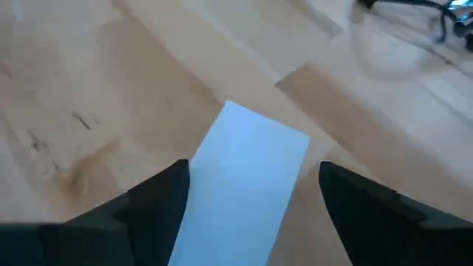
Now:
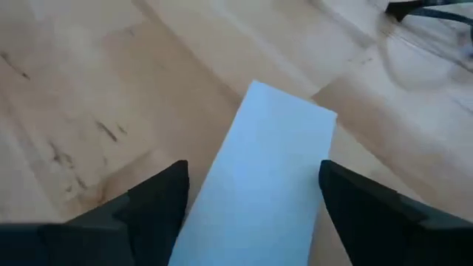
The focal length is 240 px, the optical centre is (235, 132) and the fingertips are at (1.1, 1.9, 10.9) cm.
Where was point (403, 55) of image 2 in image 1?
[373, 43]
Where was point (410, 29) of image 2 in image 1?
[380, 15]
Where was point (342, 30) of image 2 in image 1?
[313, 22]
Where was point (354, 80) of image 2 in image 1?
[319, 68]
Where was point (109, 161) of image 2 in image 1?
[81, 147]
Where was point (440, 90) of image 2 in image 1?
[409, 78]
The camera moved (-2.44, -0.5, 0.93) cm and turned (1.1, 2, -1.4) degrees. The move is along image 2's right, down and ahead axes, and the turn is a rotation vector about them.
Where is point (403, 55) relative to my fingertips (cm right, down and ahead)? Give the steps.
Match in image 1: (373, 43)
Lens distortion: small
Corrected for the turn = (373, 43) rotated by (-1.1, -2, 1.4) degrees = (363, 53)
Shift in x = 363 - 403 = -40 px
Pixels from centre = 363 - 235 = 128 px
Depth = (focal length · move right - pixels from centre · move ahead) / shift = (240 · (-2.44) - 128 · 0.93) / (-40) = (-585.6 - 119.04) / (-40) = -704.64 / (-40) = 17.6 cm
Right of the camera ≈ 12.5 cm
Down from the camera ≈ -5.7 cm
From the fingertips = (right, down, depth) - fingertips = (12.5, -5.7, 17.6) - (1.1, 1.9, 10.9) = (11.4, -7.6, 6.7) cm
Between the fingers? no
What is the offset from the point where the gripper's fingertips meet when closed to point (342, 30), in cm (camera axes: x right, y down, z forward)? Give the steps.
Match in image 1: (313, 22)
Lens distortion: small
Corrected for the turn = (313, 22) rotated by (-1.1, -2, 1.4) degrees = (306, 30)
Shift in x = 306 - 342 = -36 px
Pixels from centre = 306 - 235 = 71 px
Depth = (focal length · move right - pixels from centre · move ahead) / shift = (240 · (-2.44) - 71 · 0.93) / (-36) = (-585.6 - 66.03) / (-36) = -651.63 / (-36) = 18.1 cm
Right of the camera = (x - centre x) · depth / focal length = (342 - 235) · 18.1 / 240 = 8.1 cm
Down from the camera = (y - centre y) · depth / focal length = (30 - 132) · 18.1 / 240 = -7.7 cm
From the fingertips = (right, down, depth) - fingertips = (8.1, -7.7, 18.1) - (1.1, 1.9, 10.9) = (7.0, -9.6, 7.2) cm
Between the fingers? no
